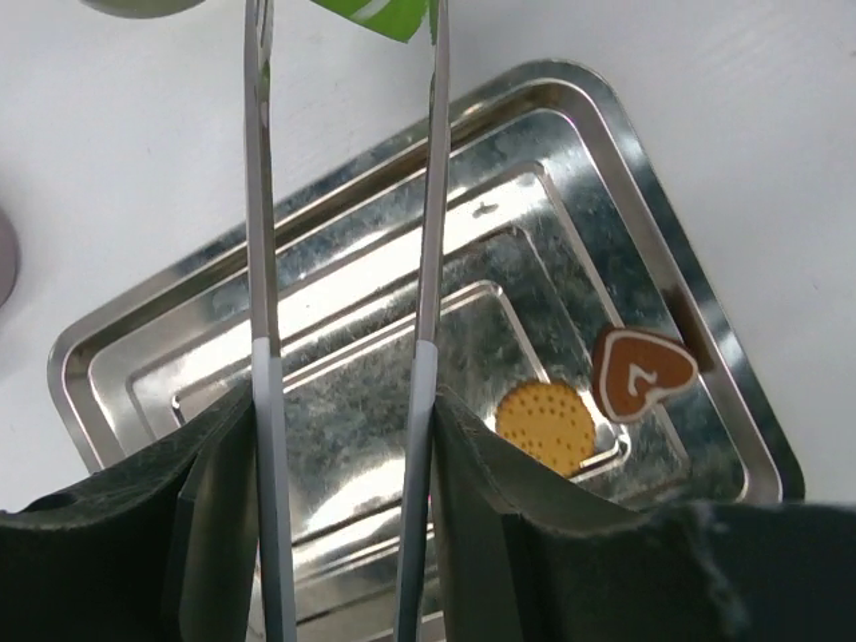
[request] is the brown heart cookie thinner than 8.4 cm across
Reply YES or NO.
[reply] YES
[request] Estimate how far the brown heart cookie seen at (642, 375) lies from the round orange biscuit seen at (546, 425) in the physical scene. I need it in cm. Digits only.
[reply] 5.1
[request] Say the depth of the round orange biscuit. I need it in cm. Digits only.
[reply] 28.4
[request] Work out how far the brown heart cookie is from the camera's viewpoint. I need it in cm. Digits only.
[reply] 27.4
